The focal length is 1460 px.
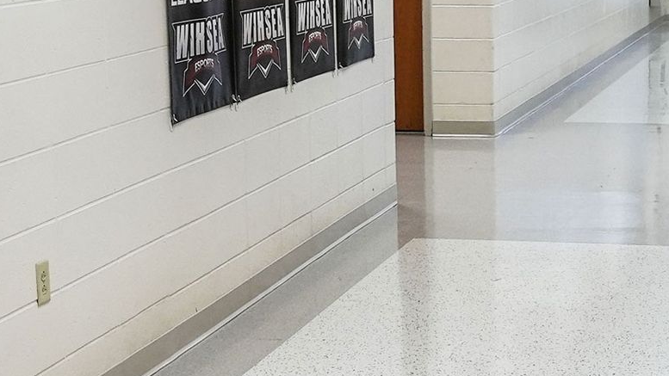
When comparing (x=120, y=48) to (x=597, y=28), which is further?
(x=597, y=28)

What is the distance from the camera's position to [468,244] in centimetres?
672

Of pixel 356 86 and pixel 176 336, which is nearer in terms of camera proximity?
pixel 176 336

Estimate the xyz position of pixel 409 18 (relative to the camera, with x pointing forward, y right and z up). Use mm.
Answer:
(9786, 488, 1118)

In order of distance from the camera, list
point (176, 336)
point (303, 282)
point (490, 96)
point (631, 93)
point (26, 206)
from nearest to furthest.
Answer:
point (26, 206)
point (176, 336)
point (303, 282)
point (490, 96)
point (631, 93)

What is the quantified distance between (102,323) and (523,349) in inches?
58.2

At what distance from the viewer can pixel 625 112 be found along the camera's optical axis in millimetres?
10697

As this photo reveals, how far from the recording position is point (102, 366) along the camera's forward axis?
4.65 meters

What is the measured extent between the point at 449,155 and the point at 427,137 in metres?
0.70

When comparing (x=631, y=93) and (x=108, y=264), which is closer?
(x=108, y=264)

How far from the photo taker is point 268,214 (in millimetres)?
6001

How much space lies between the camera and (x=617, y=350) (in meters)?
5.09

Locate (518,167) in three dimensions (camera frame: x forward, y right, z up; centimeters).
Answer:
(861, 106, 12)

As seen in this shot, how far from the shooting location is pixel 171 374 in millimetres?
4977

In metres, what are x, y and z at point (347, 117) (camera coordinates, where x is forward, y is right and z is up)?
(6.88, 0.06, 0.33)

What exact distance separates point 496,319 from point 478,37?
4434 millimetres

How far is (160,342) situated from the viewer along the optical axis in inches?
200

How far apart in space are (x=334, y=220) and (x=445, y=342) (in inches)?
65.3

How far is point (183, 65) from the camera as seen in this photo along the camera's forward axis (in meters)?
5.12

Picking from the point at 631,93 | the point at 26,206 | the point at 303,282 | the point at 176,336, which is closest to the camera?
the point at 26,206

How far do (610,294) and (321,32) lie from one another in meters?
1.69

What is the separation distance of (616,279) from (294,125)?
1.47 m

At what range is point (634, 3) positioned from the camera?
15.8 metres
